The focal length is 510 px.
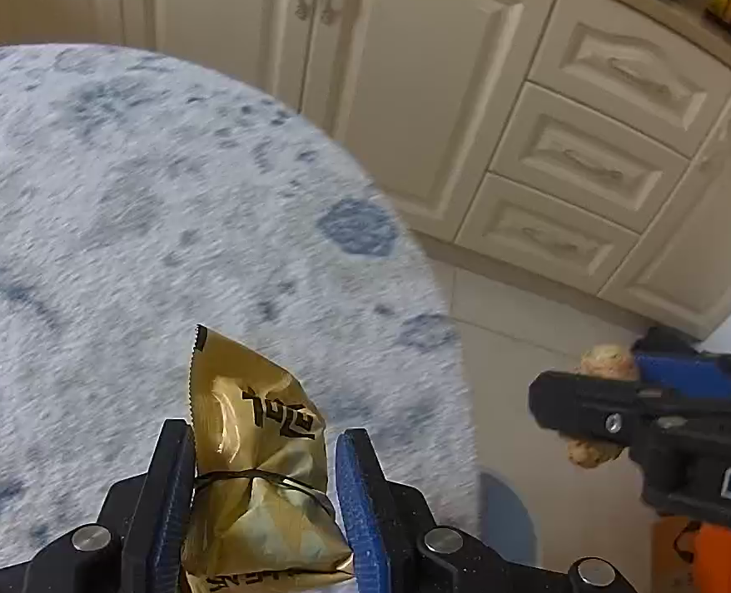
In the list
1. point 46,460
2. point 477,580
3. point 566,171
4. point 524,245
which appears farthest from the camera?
point 524,245

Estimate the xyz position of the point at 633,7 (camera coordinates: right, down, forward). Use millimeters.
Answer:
(476, -476, 699)

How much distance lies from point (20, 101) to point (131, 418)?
25.3cm

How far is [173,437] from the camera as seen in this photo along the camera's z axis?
0.334ft

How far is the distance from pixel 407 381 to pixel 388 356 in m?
0.01

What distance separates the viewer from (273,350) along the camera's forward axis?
21.0 cm

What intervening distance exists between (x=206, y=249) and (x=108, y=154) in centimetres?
9.5

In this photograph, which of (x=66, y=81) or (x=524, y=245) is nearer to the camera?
(x=66, y=81)

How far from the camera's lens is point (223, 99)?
31.8cm

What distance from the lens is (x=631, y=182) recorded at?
3.142 feet

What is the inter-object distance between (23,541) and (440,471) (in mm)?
157

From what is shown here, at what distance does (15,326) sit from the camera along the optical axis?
7.31 inches

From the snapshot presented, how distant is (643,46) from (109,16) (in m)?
1.01

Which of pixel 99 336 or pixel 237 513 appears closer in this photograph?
pixel 237 513

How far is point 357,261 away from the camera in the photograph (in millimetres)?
252

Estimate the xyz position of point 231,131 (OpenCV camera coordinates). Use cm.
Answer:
(-7.7, -10.0, 29.6)

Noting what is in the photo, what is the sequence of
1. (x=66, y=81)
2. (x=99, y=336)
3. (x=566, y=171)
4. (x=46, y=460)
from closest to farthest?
(x=46, y=460) → (x=99, y=336) → (x=66, y=81) → (x=566, y=171)

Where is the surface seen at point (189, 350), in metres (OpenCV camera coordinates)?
(-0.070, 0.022, 0.201)

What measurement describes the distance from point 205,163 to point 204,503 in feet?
0.71

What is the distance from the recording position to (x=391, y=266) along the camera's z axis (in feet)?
0.84

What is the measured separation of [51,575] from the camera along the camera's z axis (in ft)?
0.19

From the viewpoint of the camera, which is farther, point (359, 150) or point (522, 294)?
point (522, 294)

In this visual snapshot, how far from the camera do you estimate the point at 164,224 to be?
0.24m
